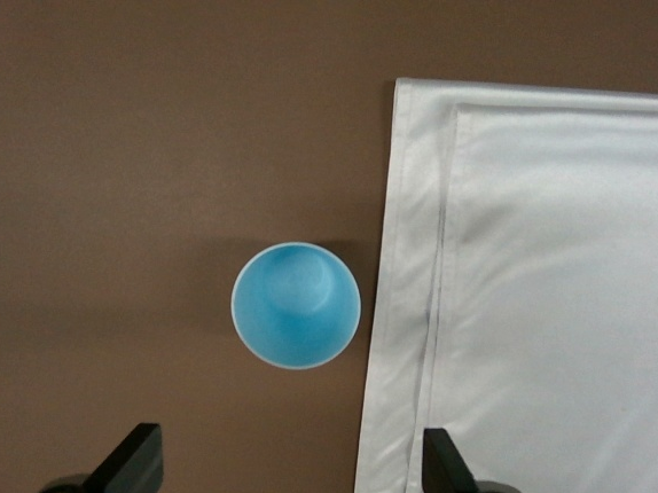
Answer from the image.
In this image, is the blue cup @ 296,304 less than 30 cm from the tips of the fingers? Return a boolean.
True
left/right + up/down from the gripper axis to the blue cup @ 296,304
0.9 cm to the left; 2.8 cm up
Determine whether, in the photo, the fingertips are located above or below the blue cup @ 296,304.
Below
